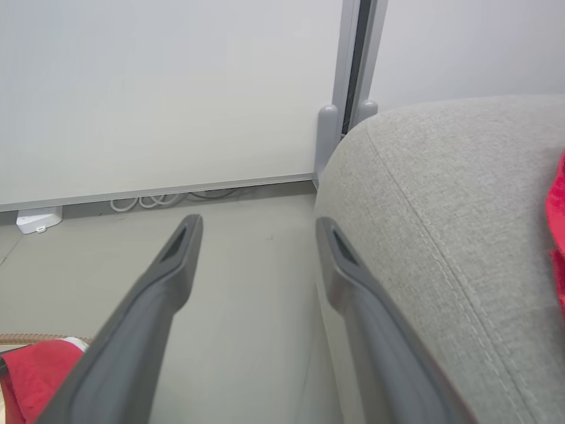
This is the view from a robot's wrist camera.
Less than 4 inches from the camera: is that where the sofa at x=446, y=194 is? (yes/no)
No.

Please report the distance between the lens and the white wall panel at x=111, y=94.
48.2 centimeters.

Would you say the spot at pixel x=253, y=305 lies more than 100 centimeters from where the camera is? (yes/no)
No.

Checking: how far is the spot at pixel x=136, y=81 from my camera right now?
47.7 centimeters.

